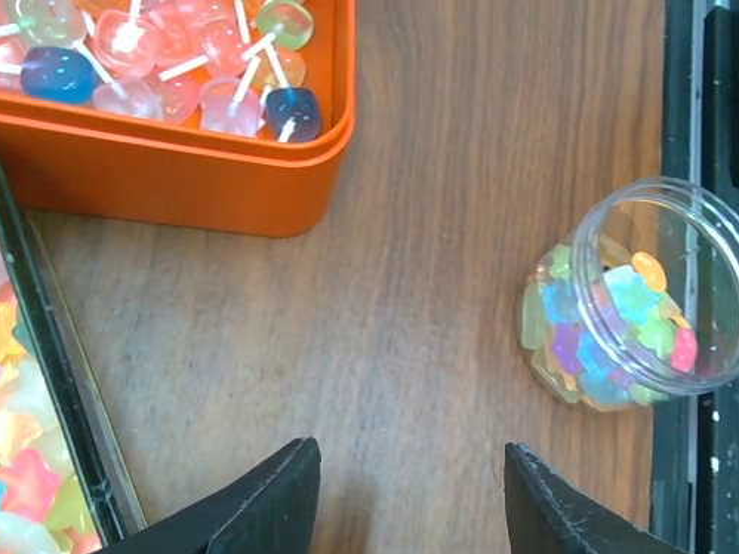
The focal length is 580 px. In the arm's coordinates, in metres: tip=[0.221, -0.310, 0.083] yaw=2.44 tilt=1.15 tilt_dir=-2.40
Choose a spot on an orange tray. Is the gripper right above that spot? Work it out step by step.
Orange tray: pixel (73, 159)
Where the gripper would land: (363, 478)
Offset right in the picture ≈ -0.099 m
Offset up in the picture ≈ 0.086 m
Picture right, in the arm's axes = (cos(yaw), sin(yaw)) = (cos(2.44), sin(2.44)) = (-0.764, 0.645)
Picture up, in the arm's axes = (-sin(yaw), cos(yaw)) = (-0.645, -0.764)
Move = offset right × picture right + offset up × picture up = -0.099 × (-0.764, 0.645) + 0.086 × (-0.645, -0.764) = (0.020, -0.130) m
Goal = tip + move = (0.221, -0.310) + (0.020, -0.130) = (0.241, -0.440) m
Length of the move = √(0.020² + (-0.130)²) = 0.132 m
Lined up (within 0.02 m)? 0.132 ≥ 0.02, so no
